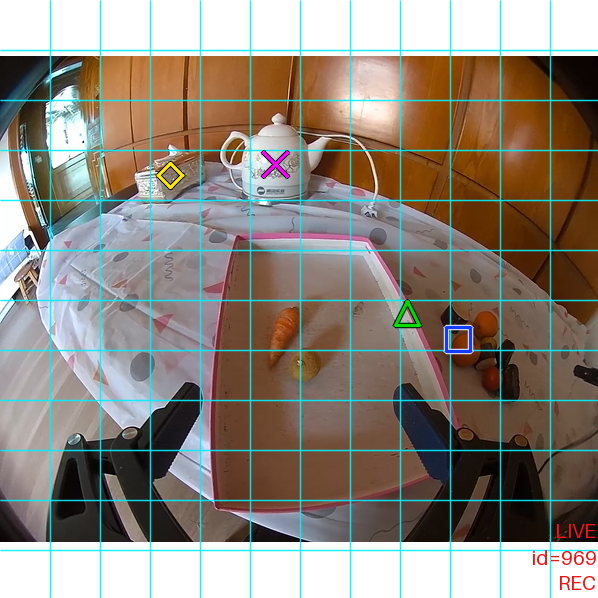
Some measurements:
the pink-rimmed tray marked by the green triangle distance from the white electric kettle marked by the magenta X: 36.1 centimetres
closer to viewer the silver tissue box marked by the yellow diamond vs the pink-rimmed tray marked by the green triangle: the pink-rimmed tray
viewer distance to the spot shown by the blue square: 21.7 centimetres
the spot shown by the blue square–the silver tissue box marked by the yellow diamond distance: 64.6 centimetres
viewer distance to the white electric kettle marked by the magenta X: 37.0 centimetres
